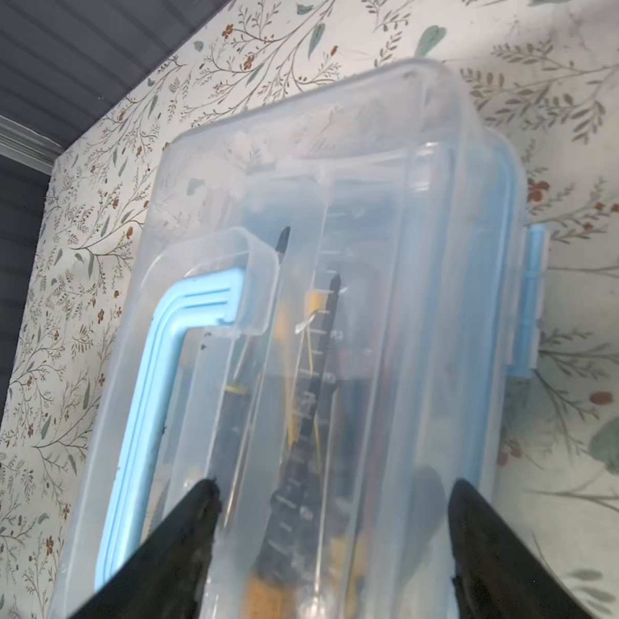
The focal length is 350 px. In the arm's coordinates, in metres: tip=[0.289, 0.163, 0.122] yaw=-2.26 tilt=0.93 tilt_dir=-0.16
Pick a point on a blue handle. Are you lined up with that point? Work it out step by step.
Blue handle: at (199, 302)
Where the gripper would land, going straight down: (448, 458)
Error right in the image ≈ -0.061 m
Error up in the image ≈ 0.062 m
Image right, in the arm's axes = (cos(yaw), sin(yaw)) = (cos(-2.26), sin(-2.26)) = (-0.636, -0.772)
Image up, in the arm's axes = (-sin(yaw), cos(yaw)) = (0.772, -0.636)
Move = error right × image right + error up × image up = -0.061 × (-0.636, -0.772) + 0.062 × (0.772, -0.636) = (0.087, 0.008) m
Goal = tip + move = (0.289, 0.163) + (0.087, 0.008) = (0.376, 0.171) m
Distance to move = √(0.087² + 0.008²) = 0.087 m
Lined up (within 0.02 m)? 0.087 ≥ 0.02, so no
